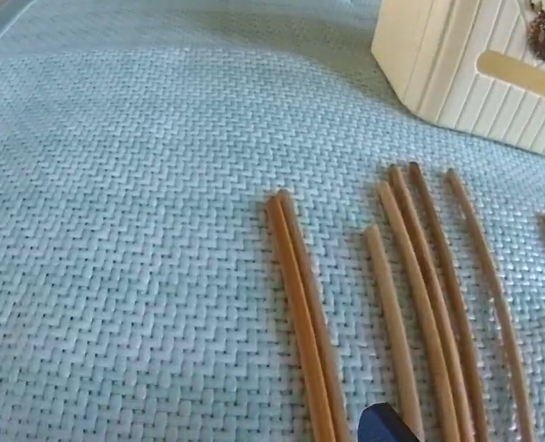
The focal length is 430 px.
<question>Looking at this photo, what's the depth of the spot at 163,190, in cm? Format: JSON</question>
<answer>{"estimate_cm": 20.0}</answer>
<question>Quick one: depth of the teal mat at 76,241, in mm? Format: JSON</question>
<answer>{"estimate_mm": 171}</answer>
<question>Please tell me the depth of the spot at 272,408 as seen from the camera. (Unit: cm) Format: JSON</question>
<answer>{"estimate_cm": 13.7}</answer>
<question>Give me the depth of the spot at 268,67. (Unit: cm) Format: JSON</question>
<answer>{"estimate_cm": 29.9}</answer>
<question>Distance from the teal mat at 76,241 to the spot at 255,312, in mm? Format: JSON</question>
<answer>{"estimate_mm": 82}</answer>
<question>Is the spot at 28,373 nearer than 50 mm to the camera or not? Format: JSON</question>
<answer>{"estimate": false}</answer>
